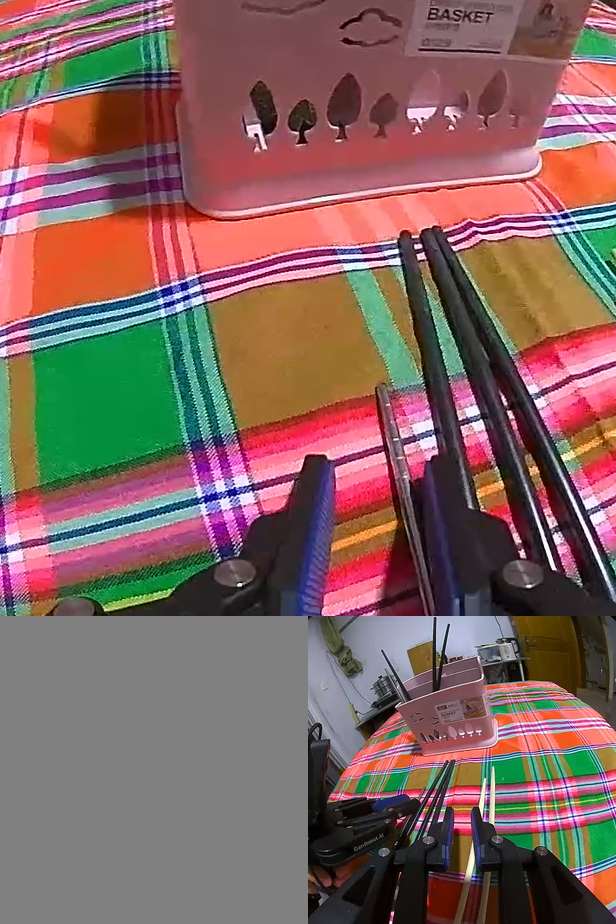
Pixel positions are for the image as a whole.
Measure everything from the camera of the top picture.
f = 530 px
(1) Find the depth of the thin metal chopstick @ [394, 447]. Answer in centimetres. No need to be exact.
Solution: 13 cm
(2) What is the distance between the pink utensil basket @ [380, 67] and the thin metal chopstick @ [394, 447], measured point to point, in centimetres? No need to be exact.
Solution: 11 cm
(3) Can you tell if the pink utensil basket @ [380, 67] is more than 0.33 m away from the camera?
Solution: no
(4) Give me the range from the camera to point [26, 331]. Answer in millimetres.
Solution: 149 mm
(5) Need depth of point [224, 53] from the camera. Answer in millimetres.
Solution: 141 mm
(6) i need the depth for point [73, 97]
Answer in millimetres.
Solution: 225 mm
